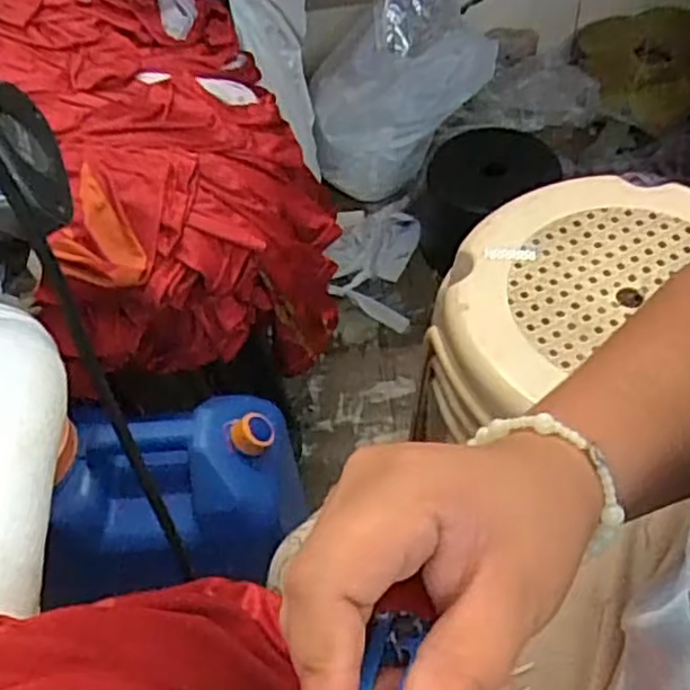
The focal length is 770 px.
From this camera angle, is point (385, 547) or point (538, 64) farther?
point (538, 64)

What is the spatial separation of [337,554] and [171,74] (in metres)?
0.790

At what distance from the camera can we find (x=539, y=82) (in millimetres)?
1560

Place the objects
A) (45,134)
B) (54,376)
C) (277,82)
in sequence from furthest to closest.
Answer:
(277,82) > (45,134) > (54,376)

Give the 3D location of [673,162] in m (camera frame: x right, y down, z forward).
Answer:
(0.634, -0.351, 1.465)

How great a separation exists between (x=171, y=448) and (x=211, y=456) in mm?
44

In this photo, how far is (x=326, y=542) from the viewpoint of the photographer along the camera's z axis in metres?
0.200

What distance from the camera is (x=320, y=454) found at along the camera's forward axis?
1180 mm

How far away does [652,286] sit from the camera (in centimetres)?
68.5

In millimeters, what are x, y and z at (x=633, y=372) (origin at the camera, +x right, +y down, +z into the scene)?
(117, 11, 309)

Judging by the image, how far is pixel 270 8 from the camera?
1108mm

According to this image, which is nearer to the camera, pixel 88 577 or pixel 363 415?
pixel 88 577

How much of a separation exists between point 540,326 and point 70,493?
48.0 cm

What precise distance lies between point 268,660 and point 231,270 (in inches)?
16.68

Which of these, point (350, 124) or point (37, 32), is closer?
point (37, 32)

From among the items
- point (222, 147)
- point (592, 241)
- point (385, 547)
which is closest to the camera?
point (385, 547)

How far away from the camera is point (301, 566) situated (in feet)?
0.654

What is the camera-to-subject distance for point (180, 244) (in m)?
0.764

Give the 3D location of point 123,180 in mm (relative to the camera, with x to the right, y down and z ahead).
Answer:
(-216, -160, 750)

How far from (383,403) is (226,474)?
532 mm

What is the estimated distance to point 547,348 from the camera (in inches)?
25.54

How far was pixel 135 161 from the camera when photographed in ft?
2.494

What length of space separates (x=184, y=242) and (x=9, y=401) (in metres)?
0.409
